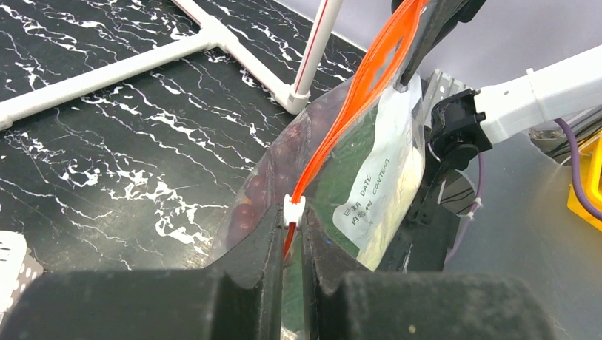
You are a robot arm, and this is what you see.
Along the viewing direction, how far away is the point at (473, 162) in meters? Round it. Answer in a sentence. I'd say 0.60 m.
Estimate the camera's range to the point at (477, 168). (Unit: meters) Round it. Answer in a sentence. Its depth is about 0.59 m.
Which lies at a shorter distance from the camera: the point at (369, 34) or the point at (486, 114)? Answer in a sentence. The point at (486, 114) is the nearer one.
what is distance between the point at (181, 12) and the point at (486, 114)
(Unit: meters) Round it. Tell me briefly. approx 0.55 m
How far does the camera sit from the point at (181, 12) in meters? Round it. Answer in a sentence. It's 0.60 m away.
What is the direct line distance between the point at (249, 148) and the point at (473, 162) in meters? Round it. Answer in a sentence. That's roughly 0.42 m.
